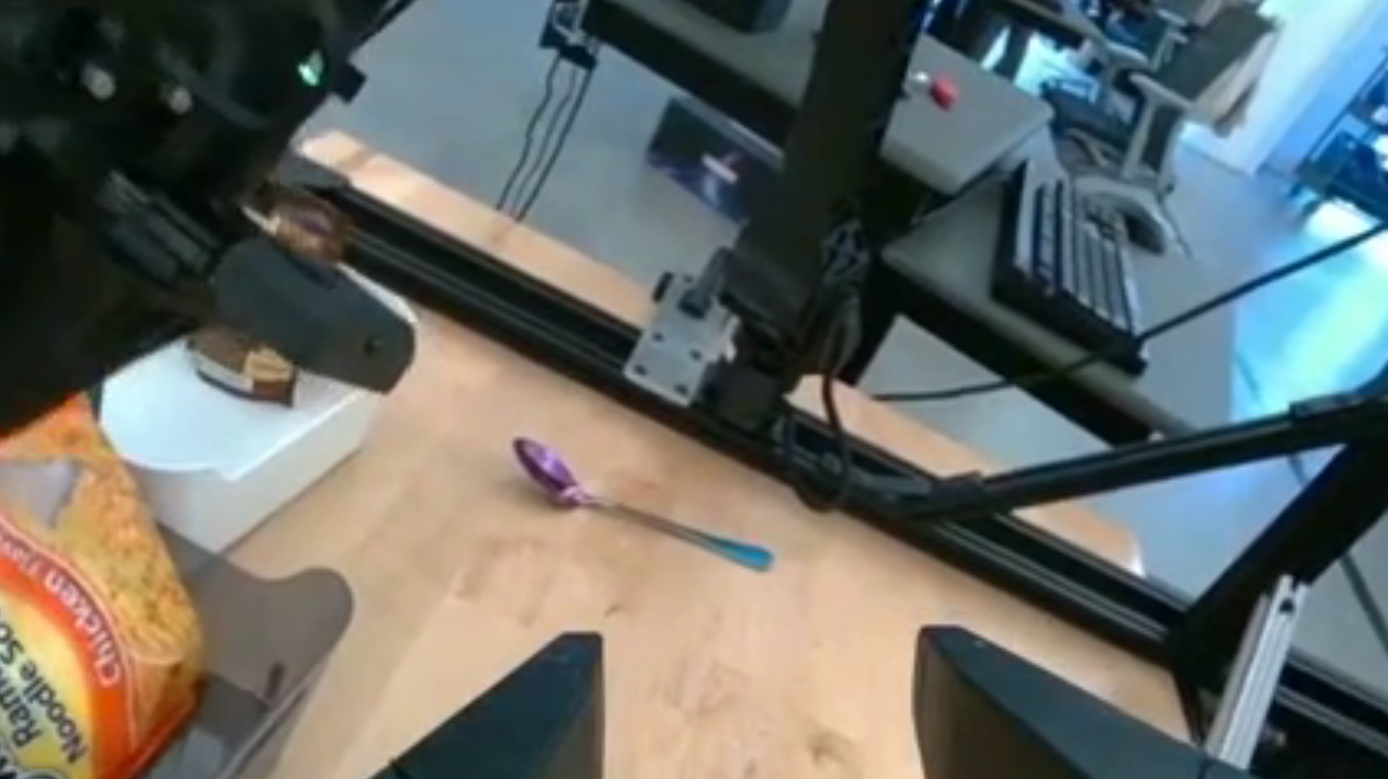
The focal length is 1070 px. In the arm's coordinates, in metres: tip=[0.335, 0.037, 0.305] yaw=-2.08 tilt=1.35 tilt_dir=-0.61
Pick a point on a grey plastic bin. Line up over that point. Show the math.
Grey plastic bin: at (235, 682)
Spot straight below the gripper: below the image
Error right in the image: about -0.076 m
Error up in the image: about 0.236 m
Image right, in the arm's axes = (cos(yaw), sin(yaw)) = (cos(-2.08), sin(-2.08)) = (-0.487, -0.873)
Image up, in the arm's axes = (-sin(yaw), cos(yaw)) = (0.873, -0.487)
Move = error right * image right + error up * image up = -0.076 * (-0.487, -0.873) + 0.236 * (0.873, -0.487) = (0.243, -0.049) m
Goal = tip + move = (0.335, 0.037) + (0.243, -0.049) = (0.578, -0.012) m
Length of the move = sqrt(0.243^2 + (-0.049)^2) = 0.248 m
Lined up before moving (within 0.02 m)? 0.248 >= 0.02, so no
